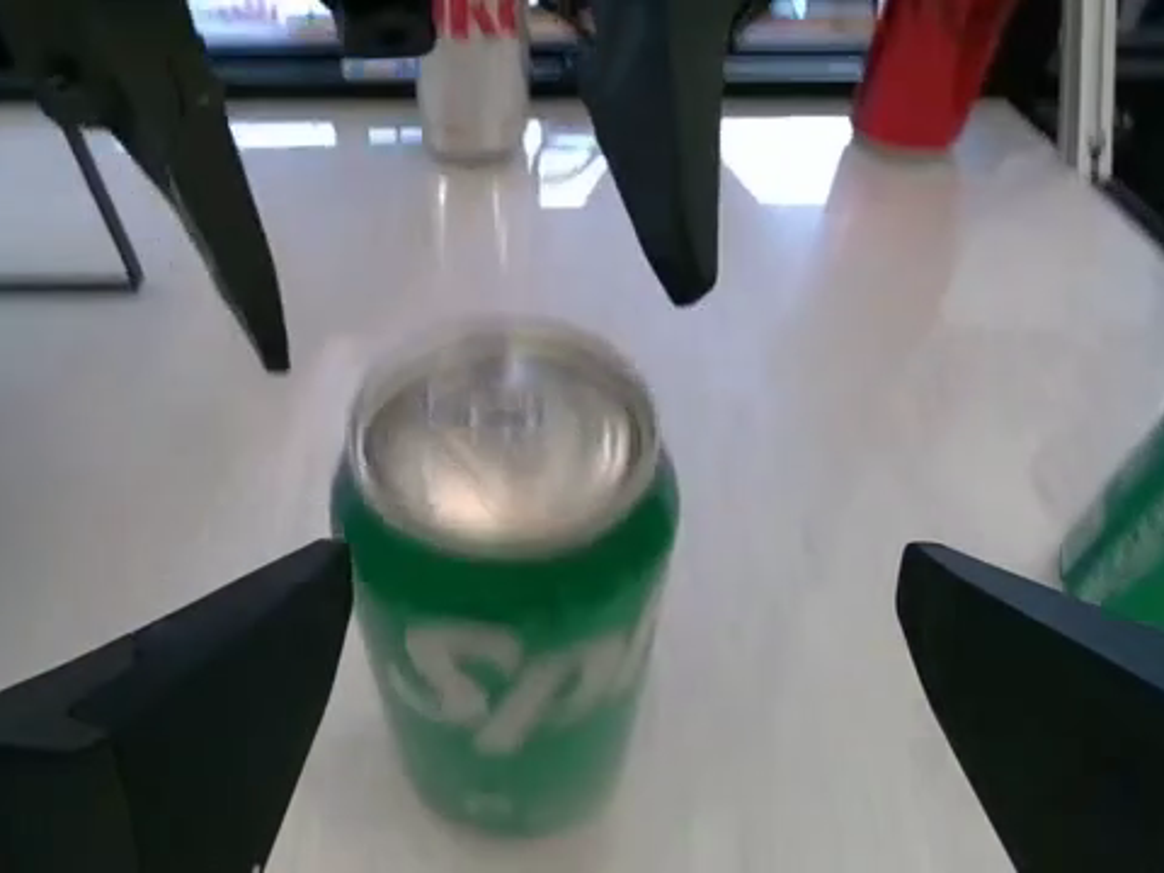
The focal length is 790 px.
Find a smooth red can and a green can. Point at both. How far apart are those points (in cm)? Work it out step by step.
Smooth red can: at (937, 35), depth ≈ 41.0 cm
Green can: at (505, 505), depth ≈ 12.2 cm
Difference across the image ≈ 31.5 cm
Depth difference = 41.0 - 12.2 = 28.8 cm
Distance = √(difference across the image² + depth difference²) = √(31.5² + 28.8²) = 42.7 cm
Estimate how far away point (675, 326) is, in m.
0.352
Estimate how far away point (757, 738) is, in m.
0.219
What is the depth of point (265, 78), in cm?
51.6
